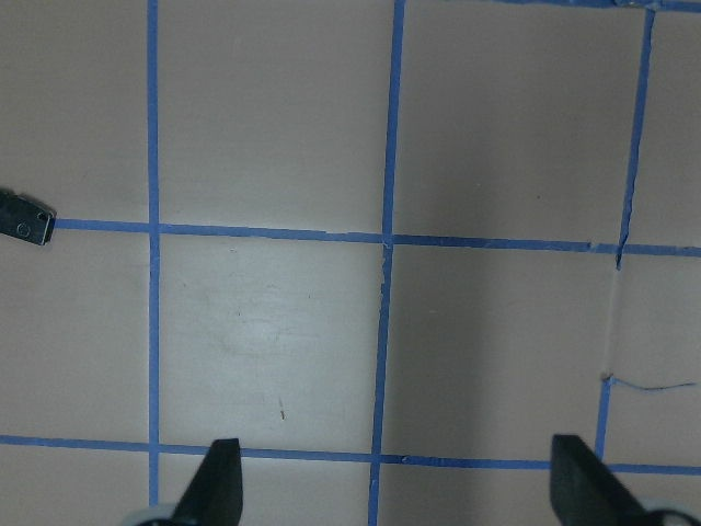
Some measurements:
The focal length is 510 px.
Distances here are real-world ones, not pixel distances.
Judging from the image, how far is point (681, 435) from point (633, 233)? Roughly is fine. -> approx 229 millimetres
Is point (598, 330) in excess of 1100 millimetres from the lens? (Y/N) -> N.
What's the depth to point (429, 63)? Roughly is fine. -> 498 millimetres or so.
how about point (681, 435), is it farther than 1000 millimetres from the camera
(Y/N) -> N.
I want to know how far point (502, 495) is from the camera. Roughly is fine. -> 556 millimetres from the camera.
